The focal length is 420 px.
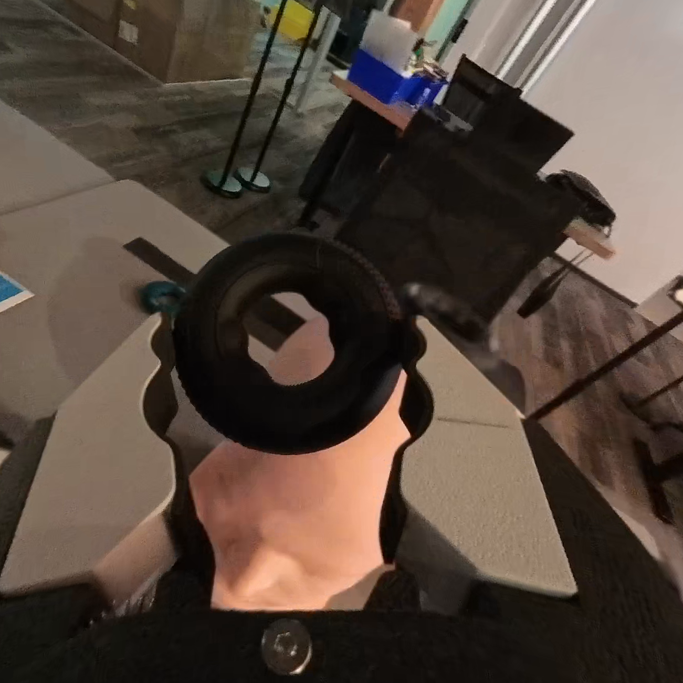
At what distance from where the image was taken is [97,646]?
0.150 feet

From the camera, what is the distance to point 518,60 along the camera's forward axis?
3834 millimetres

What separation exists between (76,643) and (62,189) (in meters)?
0.862

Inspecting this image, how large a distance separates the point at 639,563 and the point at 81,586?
8.2 cm

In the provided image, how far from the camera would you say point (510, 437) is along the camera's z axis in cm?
8.9

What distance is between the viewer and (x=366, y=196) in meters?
1.096

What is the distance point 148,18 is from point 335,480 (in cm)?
371.1

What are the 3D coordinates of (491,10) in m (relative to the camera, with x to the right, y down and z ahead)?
(1.046, -2.399, 3.318)

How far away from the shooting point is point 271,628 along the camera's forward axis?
0.165 ft

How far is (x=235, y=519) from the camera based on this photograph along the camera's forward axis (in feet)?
0.837

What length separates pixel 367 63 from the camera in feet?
5.100

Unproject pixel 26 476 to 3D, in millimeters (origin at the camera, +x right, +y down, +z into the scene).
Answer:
(-58, 25, 69)

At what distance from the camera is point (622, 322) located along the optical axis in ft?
13.949

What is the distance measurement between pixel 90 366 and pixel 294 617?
0.544 meters

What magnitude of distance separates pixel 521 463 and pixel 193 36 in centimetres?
382.2

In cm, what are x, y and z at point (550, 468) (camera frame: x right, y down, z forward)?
(3.7, 2.4, 8.2)

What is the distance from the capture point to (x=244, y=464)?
0.257m
